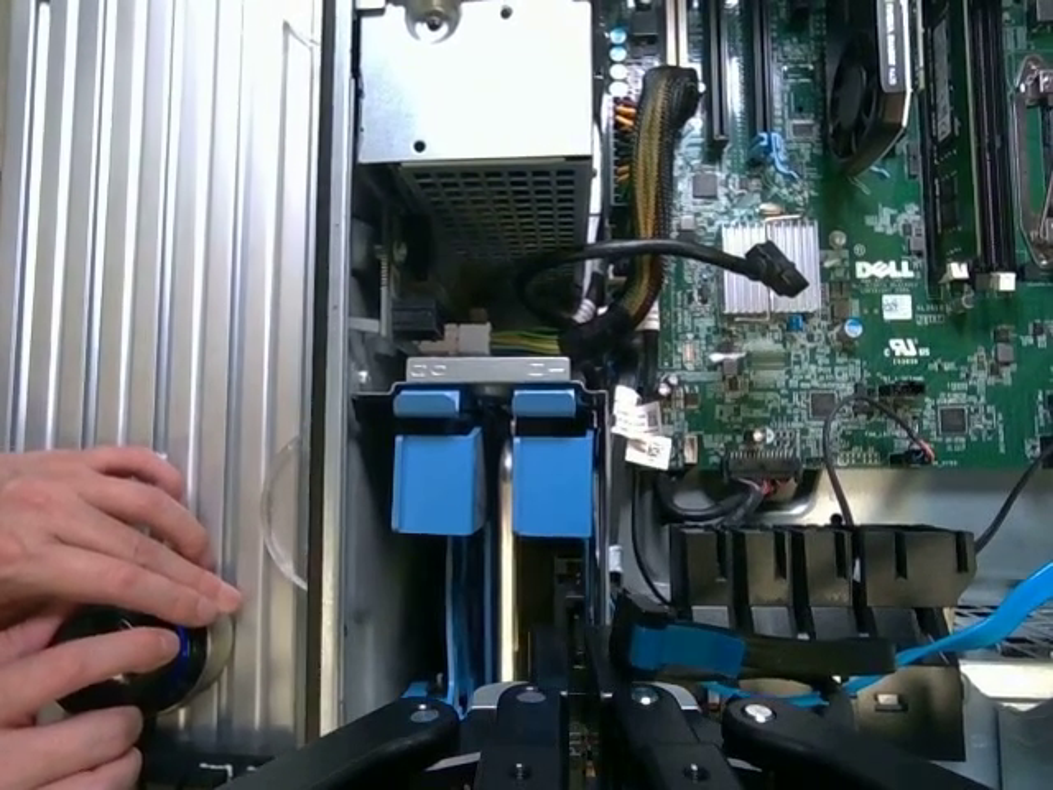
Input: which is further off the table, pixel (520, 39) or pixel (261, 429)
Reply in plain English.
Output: The one that's higher is pixel (520, 39).
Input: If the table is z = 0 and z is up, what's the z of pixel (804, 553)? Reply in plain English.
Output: Measured up from the table, pixel (804, 553) is at 95 mm.
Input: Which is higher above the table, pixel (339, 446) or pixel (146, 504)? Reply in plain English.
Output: Of pixel (339, 446) and pixel (146, 504), pixel (339, 446) is higher.
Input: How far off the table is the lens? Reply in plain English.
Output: The camera is 333 mm above the table.
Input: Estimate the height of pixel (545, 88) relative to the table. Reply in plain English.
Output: Relative to the table, the height of pixel (545, 88) is 170 mm.
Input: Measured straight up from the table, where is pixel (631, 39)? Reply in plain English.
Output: Measured up from the table, pixel (631, 39) is at 25 mm.
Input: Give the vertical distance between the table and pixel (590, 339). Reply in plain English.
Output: Pixel (590, 339) is 89 mm above the table.
